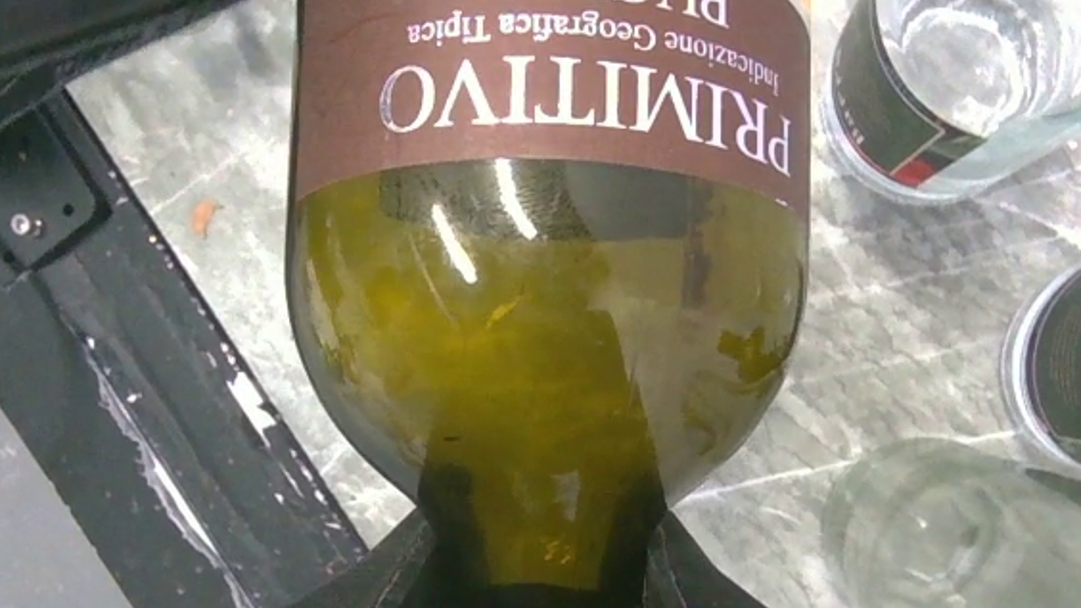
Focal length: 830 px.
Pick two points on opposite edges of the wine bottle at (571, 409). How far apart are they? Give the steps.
Real size ≈ 5.9 cm
Edge pixels: (328, 409), (763, 409)
Size in pixels = 763 - 328 = 435 px
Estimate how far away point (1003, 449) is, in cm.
36.7
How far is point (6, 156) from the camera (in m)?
0.41
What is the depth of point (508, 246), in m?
0.09
